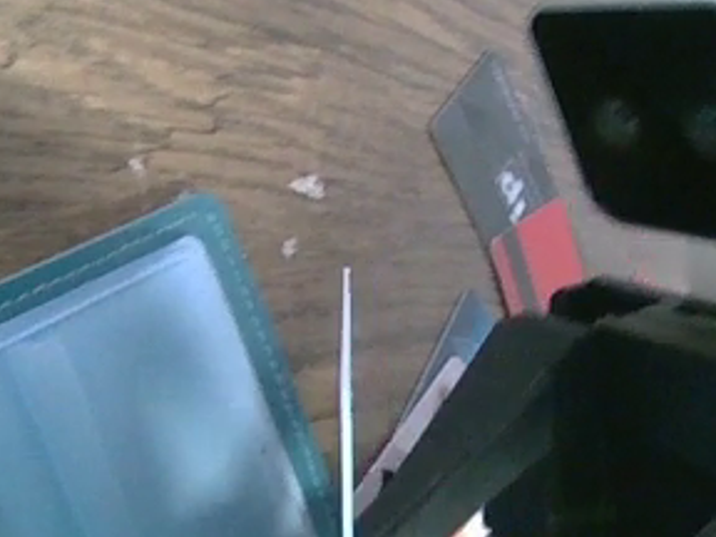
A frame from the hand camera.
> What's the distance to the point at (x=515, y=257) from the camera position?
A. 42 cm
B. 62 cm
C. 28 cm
C.
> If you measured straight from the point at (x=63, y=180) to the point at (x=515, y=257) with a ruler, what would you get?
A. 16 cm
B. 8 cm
A.
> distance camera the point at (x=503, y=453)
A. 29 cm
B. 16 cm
B.
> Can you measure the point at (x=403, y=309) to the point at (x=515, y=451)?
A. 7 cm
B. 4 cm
A.
